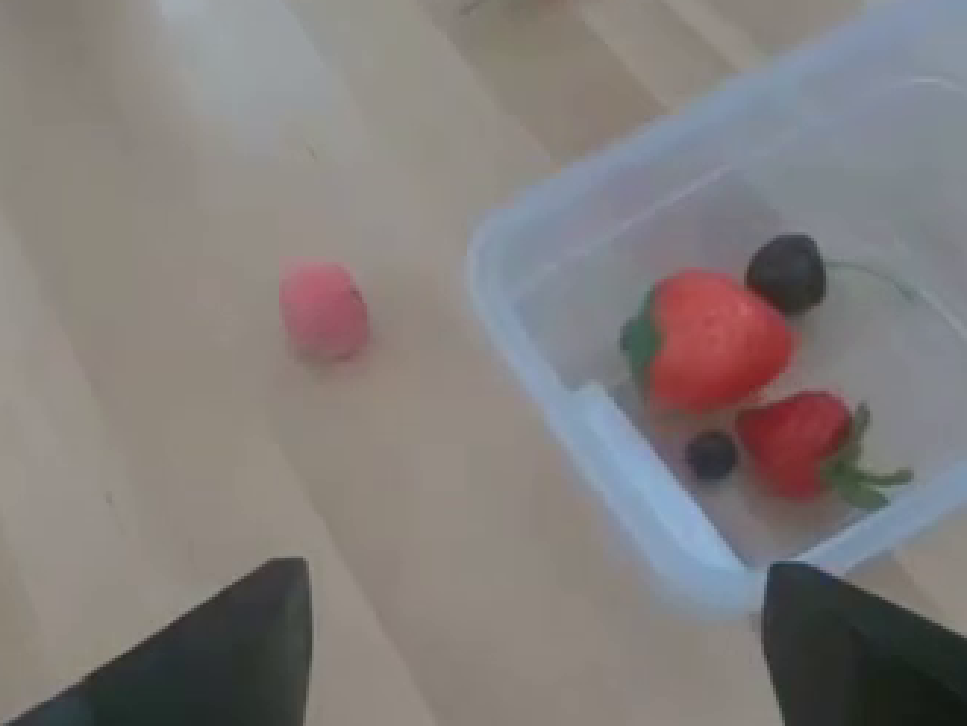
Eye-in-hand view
Q: Would a 400 millimeters advance of the TCP along its approach vector fall short of the small dark berry at (783, 277)?
A: no
Q: How far apart are the fingertips and the red strawberry at (803, 436)?
A: roughly 200 millimeters
Q: For the small dark berry at (783, 277), what's the left/right correction for the gripper?
A: right: 93 millimeters
